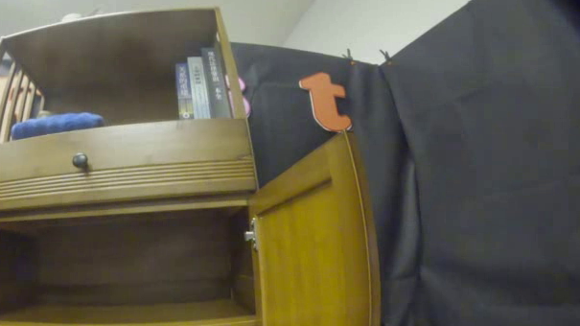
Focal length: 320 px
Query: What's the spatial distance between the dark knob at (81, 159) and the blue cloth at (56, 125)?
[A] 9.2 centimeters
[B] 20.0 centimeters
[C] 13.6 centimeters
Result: C
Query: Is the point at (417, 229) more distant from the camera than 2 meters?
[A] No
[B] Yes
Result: A
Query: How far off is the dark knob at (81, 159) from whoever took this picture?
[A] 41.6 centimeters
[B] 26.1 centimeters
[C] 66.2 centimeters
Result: A
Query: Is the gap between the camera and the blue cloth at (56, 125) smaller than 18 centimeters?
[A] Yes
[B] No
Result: B
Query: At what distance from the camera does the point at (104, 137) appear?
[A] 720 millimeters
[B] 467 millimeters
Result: B
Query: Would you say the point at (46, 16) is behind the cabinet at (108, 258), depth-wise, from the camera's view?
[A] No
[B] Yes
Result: B
